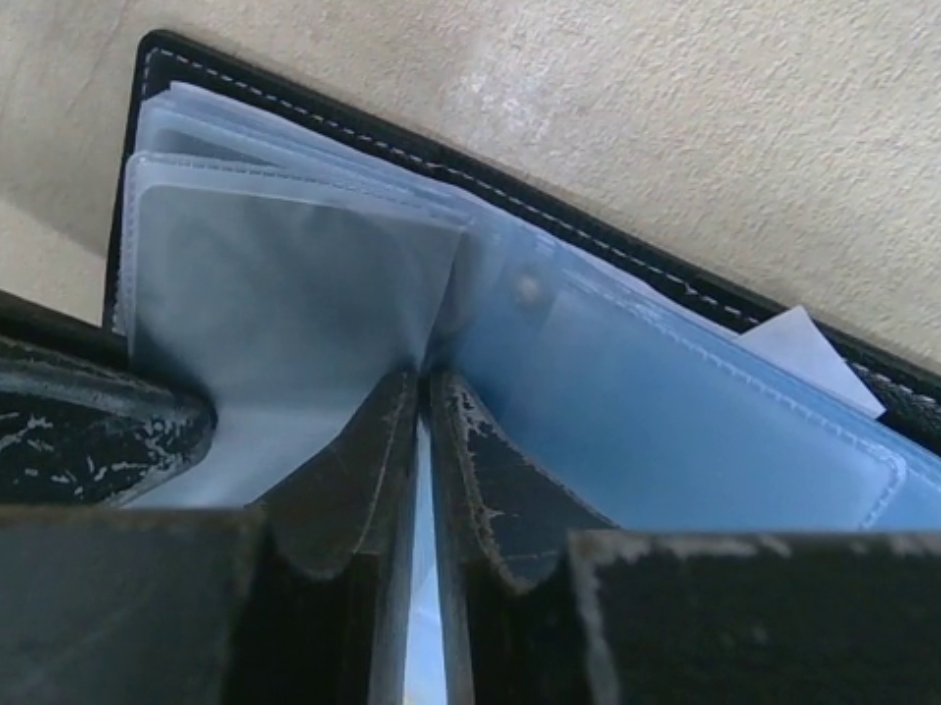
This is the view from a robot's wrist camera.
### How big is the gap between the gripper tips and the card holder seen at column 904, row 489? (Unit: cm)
Distance from the claw tips to the card holder seen at column 904, row 489 is estimated at 7.4 centimetres.

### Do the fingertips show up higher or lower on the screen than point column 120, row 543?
The fingertips are higher in the picture.

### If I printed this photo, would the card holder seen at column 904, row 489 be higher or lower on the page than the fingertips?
In the photo, the card holder seen at column 904, row 489 appears lower than the fingertips.

